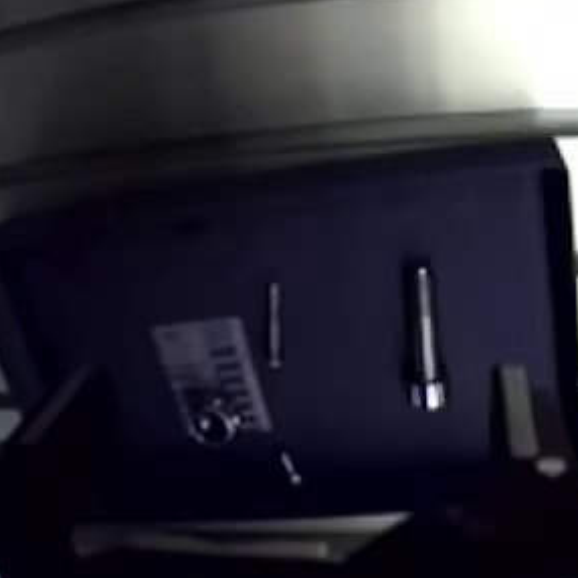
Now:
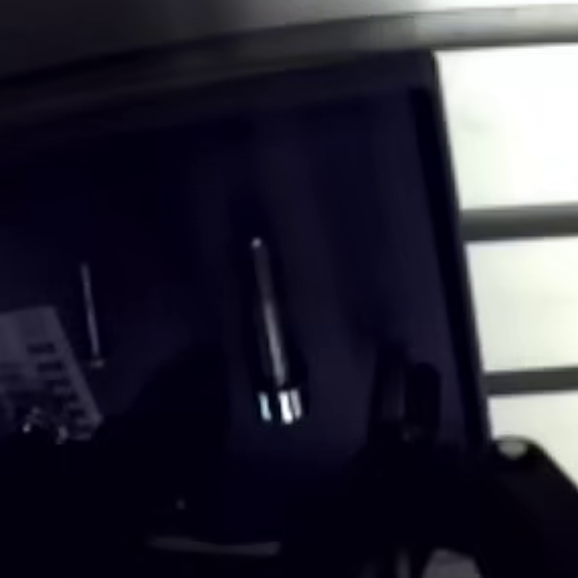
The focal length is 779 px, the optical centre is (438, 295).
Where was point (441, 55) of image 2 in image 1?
[560, 140]
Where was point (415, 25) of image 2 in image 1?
[535, 117]
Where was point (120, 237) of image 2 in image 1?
[304, 265]
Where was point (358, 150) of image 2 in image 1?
[497, 207]
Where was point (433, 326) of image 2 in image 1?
[541, 337]
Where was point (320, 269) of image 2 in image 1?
[460, 294]
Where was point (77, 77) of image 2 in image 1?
[274, 140]
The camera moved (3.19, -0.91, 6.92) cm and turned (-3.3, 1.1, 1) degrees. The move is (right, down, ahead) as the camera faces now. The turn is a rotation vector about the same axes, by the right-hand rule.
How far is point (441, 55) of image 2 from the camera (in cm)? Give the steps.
Same point in image 1: (560, 140)
Lens distortion: too large to triangulate
Depth ≈ 17.4 cm
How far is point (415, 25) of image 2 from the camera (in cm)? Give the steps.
Same point in image 1: (535, 117)
Lens distortion: too large to triangulate
Depth ≈ 17.2 cm
